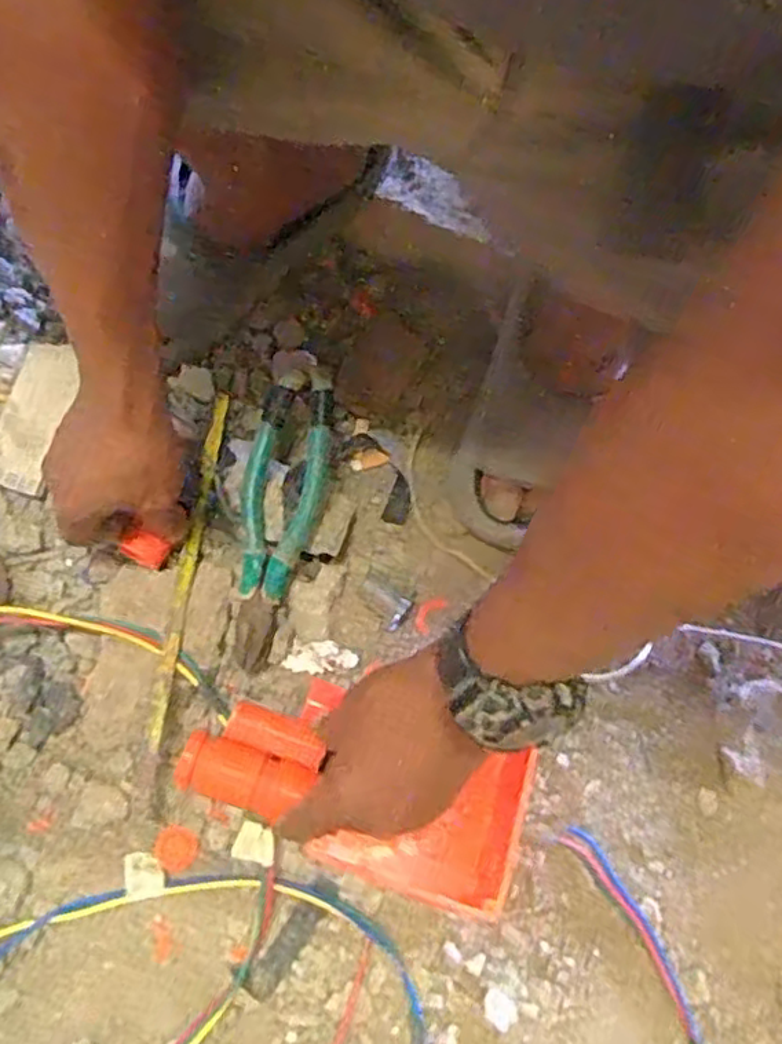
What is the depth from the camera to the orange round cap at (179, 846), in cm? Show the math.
Opposite edges: (176, 825), (176, 874)
Actual span parallel to the image plane ≈ 3.3 cm
Span in the image = 874 - 825 = 49 px
Focal length ≈ 790 px
Depth = focal length · actual span / span in the image = 790 · 3.3 / 49 = 53.2 cm
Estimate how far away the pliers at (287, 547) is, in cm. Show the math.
Opposite edges: (322, 376), (248, 672)
Actual span parallel to the image plane ≈ 21.9 cm
Span in the image = √((322 - 248)² + (672 - 376)²) = 305 px
Depth = focal length · actual span / span in the image = 790 · 21.9 / 305 = 56.7 cm
